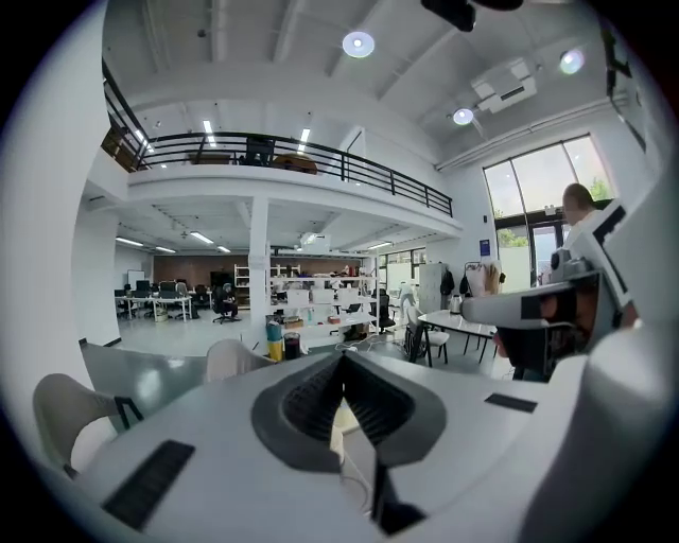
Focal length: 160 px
From the camera's point of view, which is nearer: pixel column 219, row 226 or pixel column 298, row 321? Reply in plain English. -> That's pixel column 298, row 321.
From the camera's point of view, which is nearer: pixel column 440, row 272 or pixel column 257, row 189? Reply in plain English. -> That's pixel column 257, row 189.
From the camera's point of view, which is nearer: pixel column 334, row 266 or pixel column 341, row 323? Reply in plain English. -> That's pixel column 341, row 323.
Guess how far pixel column 301, row 155 is from the lens. Reply in plain English. -> It's roughly 8.6 ft from the lens.
